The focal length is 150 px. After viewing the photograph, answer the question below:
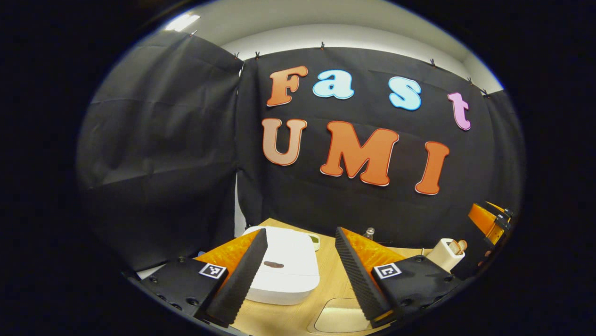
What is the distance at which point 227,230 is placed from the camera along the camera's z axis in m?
1.15

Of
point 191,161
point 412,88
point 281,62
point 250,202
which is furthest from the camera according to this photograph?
point 250,202

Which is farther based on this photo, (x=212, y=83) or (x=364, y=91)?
(x=212, y=83)

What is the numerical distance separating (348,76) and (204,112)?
0.91m

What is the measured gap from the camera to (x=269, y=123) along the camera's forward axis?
960mm

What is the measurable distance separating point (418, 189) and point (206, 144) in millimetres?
1239

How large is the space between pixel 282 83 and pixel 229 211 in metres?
1.20

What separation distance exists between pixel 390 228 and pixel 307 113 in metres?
0.86

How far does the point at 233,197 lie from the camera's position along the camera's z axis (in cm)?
116.3

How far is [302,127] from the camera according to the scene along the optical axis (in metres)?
0.84

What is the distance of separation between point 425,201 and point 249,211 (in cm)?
125.9

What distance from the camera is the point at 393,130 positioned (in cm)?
60.4

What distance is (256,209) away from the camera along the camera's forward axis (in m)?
1.20

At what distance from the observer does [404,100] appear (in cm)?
54.7

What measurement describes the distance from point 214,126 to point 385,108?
3.383 feet

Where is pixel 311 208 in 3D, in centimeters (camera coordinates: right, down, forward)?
(7.9, 27.8, 87.3)

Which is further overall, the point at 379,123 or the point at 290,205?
the point at 290,205

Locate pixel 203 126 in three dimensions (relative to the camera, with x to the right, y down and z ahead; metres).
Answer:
(-0.591, -0.298, 0.778)

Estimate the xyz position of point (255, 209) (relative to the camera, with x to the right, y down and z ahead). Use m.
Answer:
(-0.359, 0.395, 1.194)

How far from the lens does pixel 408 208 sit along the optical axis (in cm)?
58.5

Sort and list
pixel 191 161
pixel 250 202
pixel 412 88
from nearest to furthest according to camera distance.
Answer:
1. pixel 412 88
2. pixel 191 161
3. pixel 250 202

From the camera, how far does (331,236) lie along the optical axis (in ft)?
2.70

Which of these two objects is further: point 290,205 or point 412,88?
point 290,205
